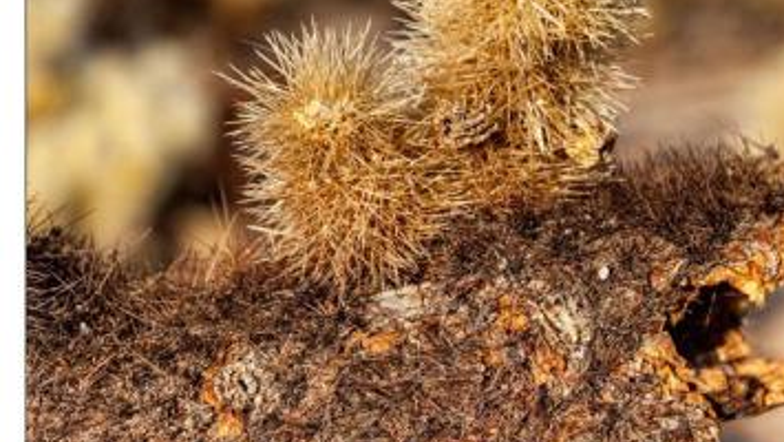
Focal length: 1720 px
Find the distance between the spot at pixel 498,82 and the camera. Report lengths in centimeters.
47.6
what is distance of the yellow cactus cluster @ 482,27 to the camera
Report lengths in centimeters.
47.0
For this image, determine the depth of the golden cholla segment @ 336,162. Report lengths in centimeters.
46.4
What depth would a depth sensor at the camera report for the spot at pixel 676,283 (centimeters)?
46.3
